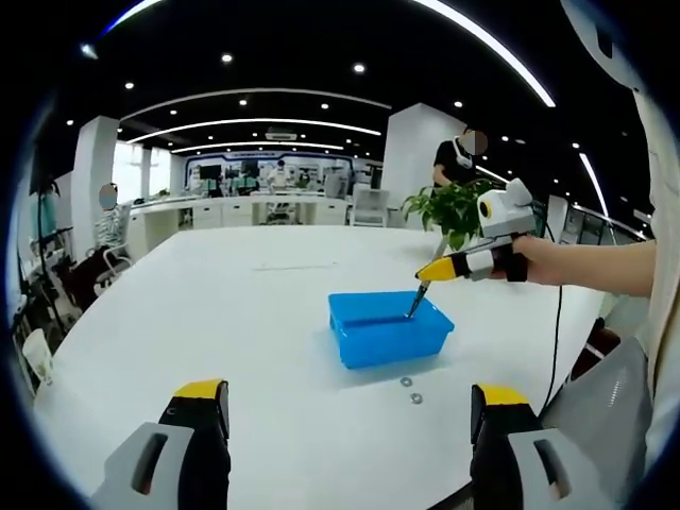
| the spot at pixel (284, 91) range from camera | 267.6 cm |
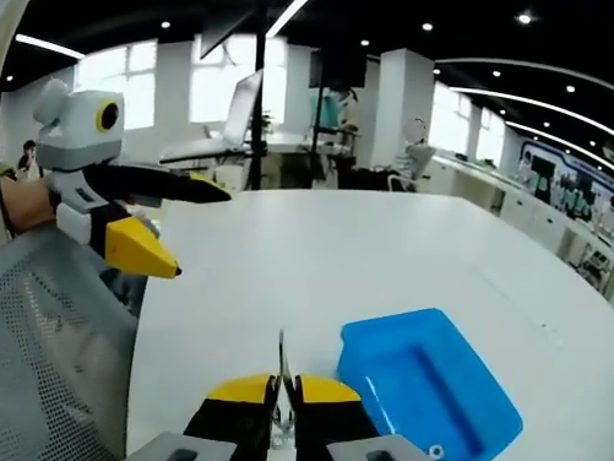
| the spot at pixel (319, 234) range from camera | 50.3 cm |
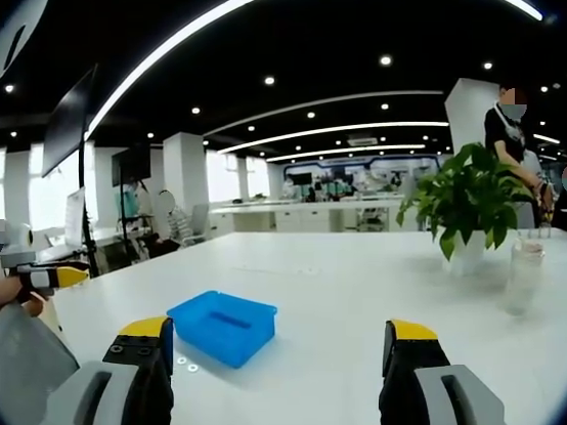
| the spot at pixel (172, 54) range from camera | 185.0 cm |
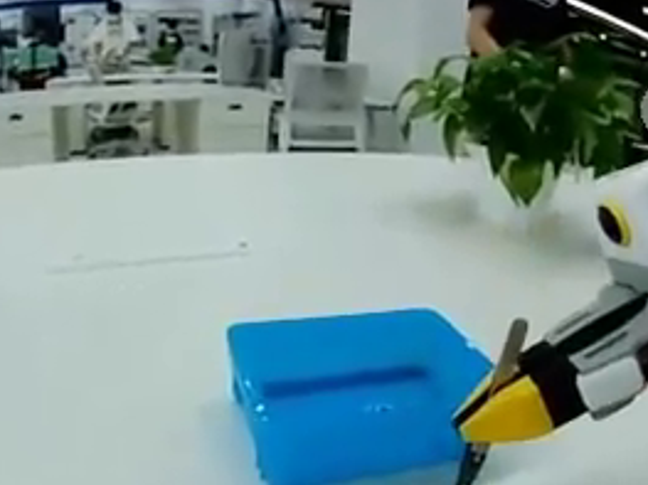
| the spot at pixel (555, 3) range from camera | 145.4 cm |
